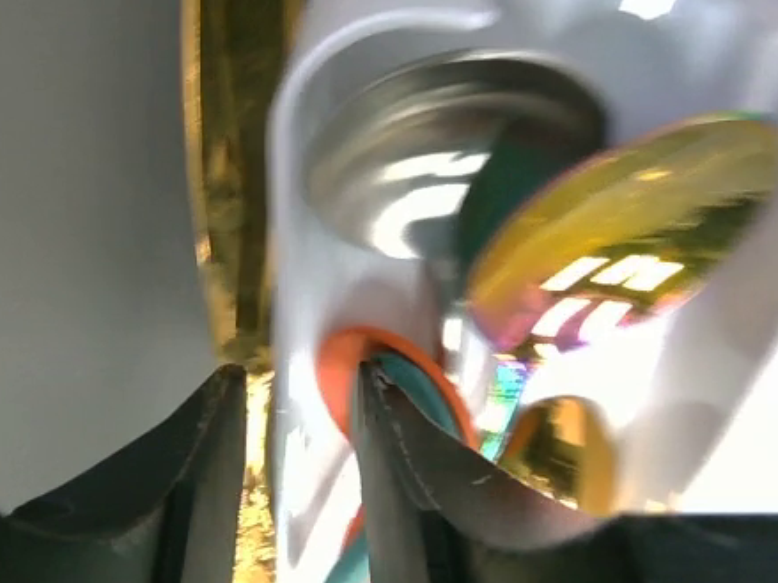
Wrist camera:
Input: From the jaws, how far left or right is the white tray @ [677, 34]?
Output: Right: 62 mm
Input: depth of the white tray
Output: 114 mm
